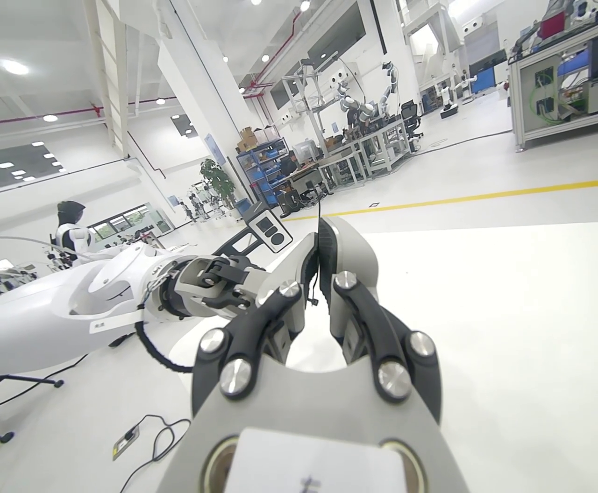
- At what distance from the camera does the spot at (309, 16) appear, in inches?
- Estimated at 229.4 inches.
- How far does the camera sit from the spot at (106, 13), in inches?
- Roughly 166.2 inches from the viewpoint.
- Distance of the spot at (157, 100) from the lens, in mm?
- Somewhere near 6290 millimetres.
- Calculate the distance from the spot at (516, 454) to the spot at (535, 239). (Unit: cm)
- I get 36.3 centimetres.
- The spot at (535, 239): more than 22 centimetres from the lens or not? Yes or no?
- yes
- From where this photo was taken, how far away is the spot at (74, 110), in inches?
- The camera is 223.1 inches from the spot at (74, 110).
